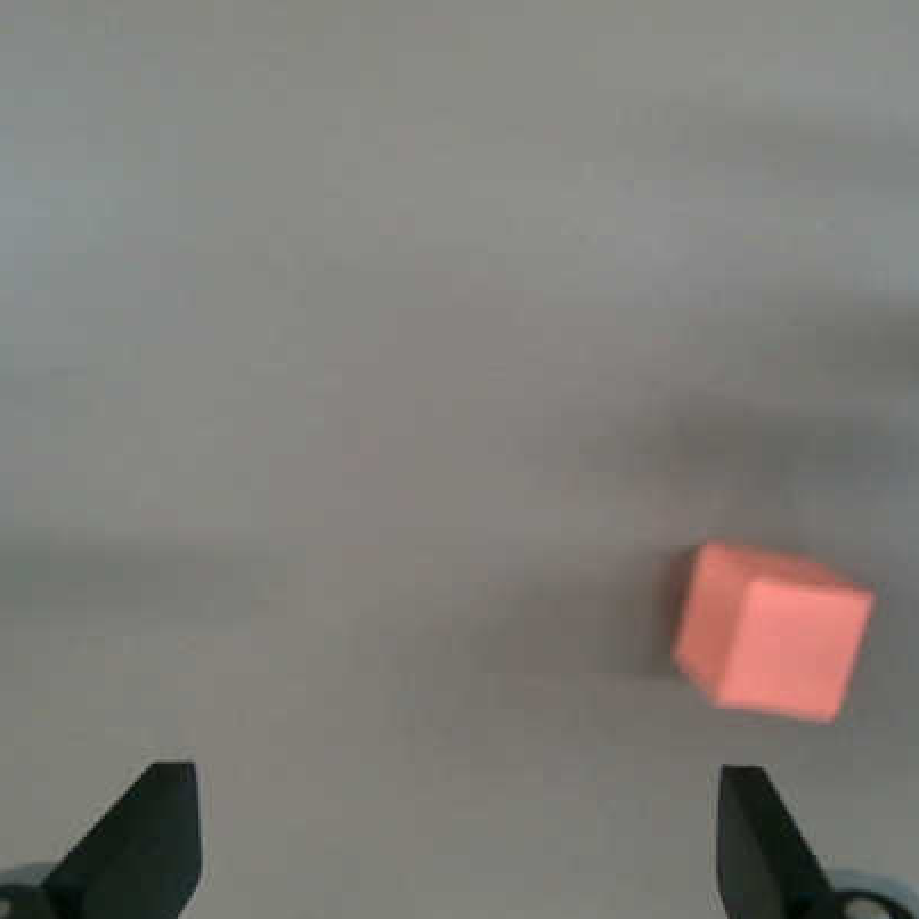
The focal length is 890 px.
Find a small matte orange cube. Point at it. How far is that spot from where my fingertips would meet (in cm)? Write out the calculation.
Where the fingertips would meet: at (457, 816), depth ≈ 16.4 cm
Small matte orange cube: at (771, 630), depth ≈ 39.0 cm
Ahead = object depth - fingertip depth = 39.0 - 16.4 = 22.6 cm
Right of the fingertips ≈ 12.5 cm
Down from the fingertips ≈ 0.3 cm
Distance = sqrt(ahead^2 + right^2 + down^2) = sqrt(22.6^2 + 12.5^2 + 0.3^2) = 25.8 cm
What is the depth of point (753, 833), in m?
0.126
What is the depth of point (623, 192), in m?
0.410
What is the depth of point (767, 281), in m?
0.428
